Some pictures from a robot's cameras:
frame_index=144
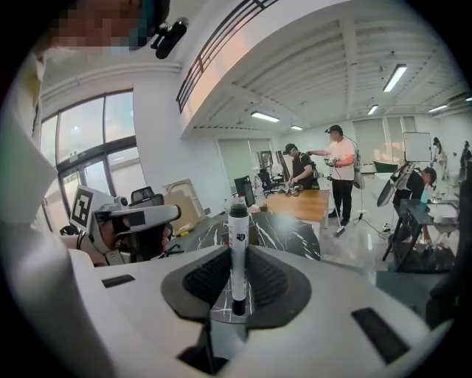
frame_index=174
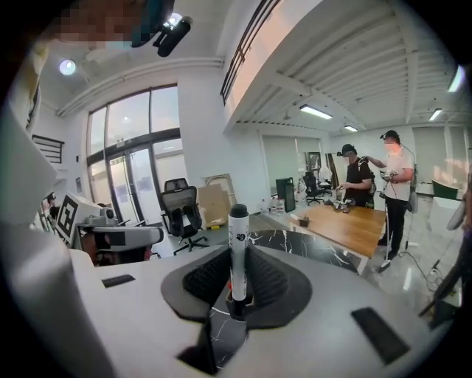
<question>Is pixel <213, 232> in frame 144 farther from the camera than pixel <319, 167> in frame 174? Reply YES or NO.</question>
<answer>NO</answer>
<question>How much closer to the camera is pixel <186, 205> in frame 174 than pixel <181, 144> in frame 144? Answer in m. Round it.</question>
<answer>1.5 m</answer>
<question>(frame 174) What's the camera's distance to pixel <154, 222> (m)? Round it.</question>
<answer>about 3.1 m</answer>
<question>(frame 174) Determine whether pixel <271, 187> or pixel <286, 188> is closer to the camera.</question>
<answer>pixel <286, 188></answer>
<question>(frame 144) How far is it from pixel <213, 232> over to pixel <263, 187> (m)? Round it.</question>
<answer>about 4.1 m</answer>
